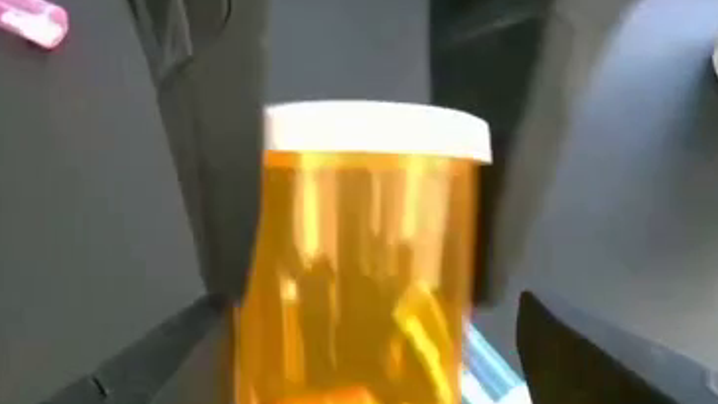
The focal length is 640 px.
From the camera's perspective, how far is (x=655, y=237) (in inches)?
12.73

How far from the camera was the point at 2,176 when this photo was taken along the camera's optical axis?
287mm

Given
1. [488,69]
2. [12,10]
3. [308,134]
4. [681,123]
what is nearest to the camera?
[308,134]

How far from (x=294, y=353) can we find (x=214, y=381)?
0.48 inches

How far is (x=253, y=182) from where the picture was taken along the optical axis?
0.089 meters

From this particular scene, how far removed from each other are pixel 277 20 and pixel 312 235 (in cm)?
32.4

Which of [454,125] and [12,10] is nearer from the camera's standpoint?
[454,125]

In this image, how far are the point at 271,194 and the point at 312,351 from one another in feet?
0.078

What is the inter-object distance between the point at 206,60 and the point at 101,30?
0.313 m

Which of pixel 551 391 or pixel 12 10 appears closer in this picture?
pixel 551 391

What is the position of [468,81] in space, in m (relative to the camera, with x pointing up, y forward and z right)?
(0.023, 0.125, 0.021)

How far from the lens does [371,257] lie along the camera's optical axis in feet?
0.298

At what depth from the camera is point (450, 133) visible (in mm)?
93

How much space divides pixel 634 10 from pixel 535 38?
39.5cm

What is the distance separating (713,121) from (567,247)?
0.152 metres

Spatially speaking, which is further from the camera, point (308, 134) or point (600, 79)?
point (600, 79)

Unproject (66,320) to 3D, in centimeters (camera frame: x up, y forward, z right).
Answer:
(-4.7, 24.8, -11.7)

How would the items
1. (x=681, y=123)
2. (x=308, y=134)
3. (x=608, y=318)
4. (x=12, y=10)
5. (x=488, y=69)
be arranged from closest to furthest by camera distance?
(x=308, y=134), (x=488, y=69), (x=608, y=318), (x=12, y=10), (x=681, y=123)

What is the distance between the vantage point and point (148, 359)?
77 millimetres

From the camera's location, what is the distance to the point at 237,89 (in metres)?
0.087

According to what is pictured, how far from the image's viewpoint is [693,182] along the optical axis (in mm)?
352

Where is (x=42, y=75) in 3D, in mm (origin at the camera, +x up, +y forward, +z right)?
(67, 330, -167)

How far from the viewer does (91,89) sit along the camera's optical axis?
330 mm
